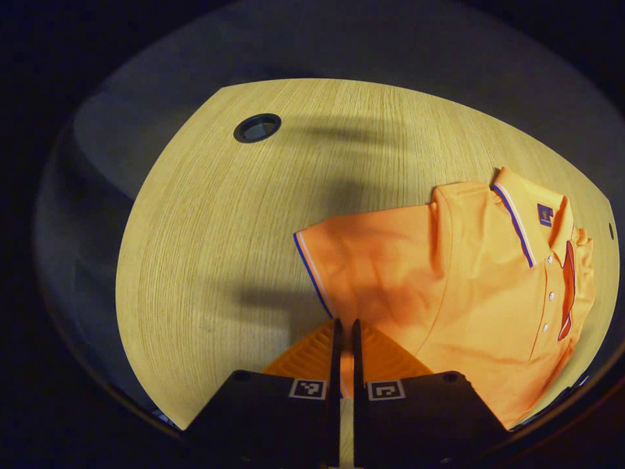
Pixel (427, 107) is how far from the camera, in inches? 7.4
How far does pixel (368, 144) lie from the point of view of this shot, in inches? 7.0
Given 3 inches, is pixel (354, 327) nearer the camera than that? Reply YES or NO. NO
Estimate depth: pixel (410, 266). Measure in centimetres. 14.1
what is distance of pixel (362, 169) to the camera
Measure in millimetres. 170
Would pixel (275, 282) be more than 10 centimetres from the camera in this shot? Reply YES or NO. YES
